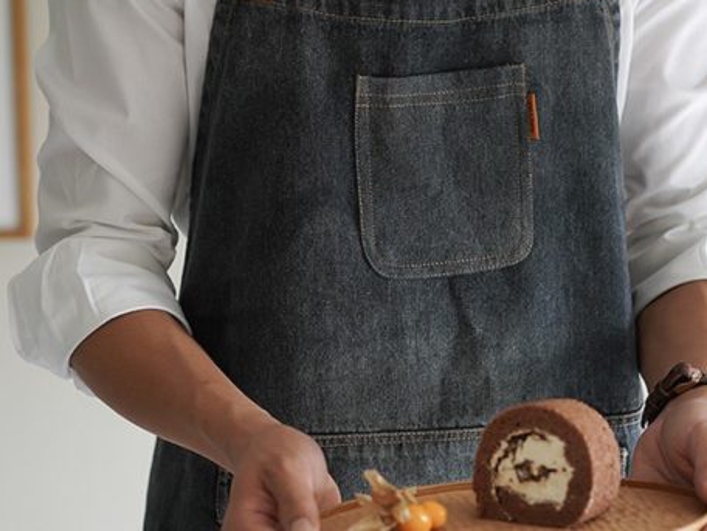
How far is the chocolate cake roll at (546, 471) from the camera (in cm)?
131.6
